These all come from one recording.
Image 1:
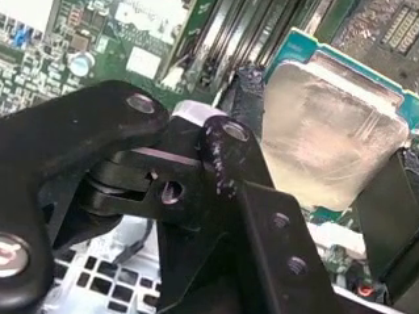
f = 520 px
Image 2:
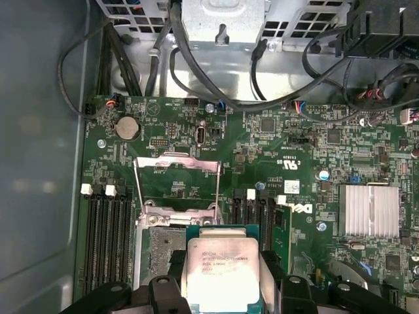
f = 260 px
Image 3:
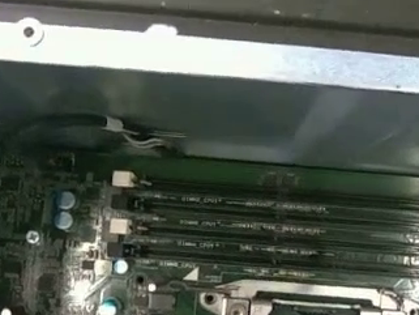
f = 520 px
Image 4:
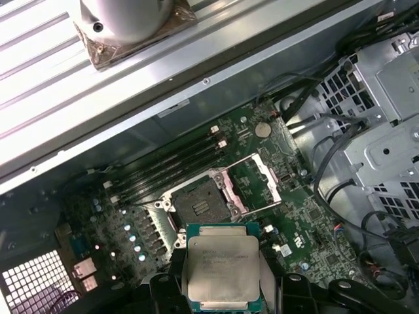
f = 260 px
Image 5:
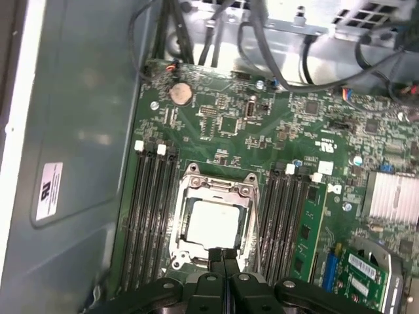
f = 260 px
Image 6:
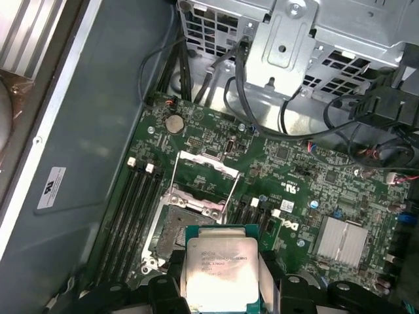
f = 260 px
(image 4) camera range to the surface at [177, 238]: 32 cm
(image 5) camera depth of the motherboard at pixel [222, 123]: 24 cm
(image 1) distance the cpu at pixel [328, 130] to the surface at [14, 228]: 9 cm
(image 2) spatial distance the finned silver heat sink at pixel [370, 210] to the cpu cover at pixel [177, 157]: 17 cm
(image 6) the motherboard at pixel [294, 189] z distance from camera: 28 cm
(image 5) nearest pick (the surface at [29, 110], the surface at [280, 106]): the surface at [29, 110]
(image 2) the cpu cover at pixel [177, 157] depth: 22 cm
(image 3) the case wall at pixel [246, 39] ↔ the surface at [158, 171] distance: 15 cm
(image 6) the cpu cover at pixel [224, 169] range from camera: 28 cm
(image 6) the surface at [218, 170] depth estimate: 29 cm
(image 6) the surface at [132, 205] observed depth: 28 cm
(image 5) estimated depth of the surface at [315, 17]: 16 cm
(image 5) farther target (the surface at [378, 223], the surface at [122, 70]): the surface at [378, 223]
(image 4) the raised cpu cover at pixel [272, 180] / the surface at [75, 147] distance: 19 cm
